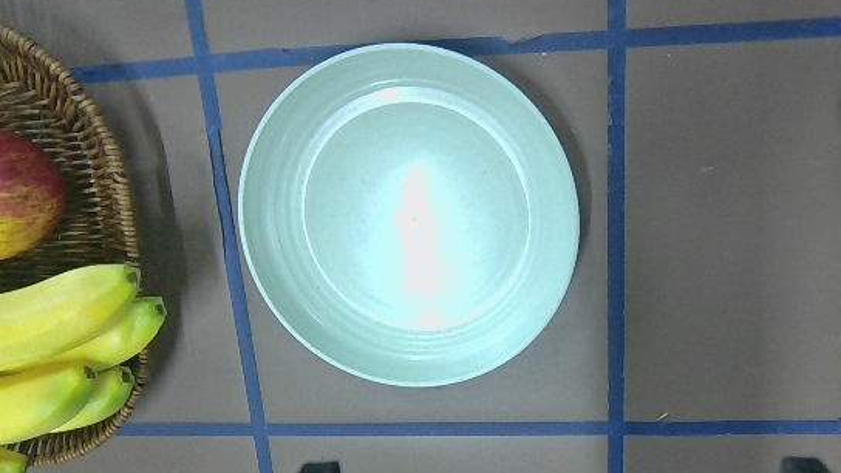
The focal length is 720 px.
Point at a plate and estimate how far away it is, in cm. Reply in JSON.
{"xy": [407, 197], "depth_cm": 42.7}
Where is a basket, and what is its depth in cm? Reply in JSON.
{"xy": [47, 107], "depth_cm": 42.9}
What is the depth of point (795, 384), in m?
0.445
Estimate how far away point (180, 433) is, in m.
0.494
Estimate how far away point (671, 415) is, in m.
0.458
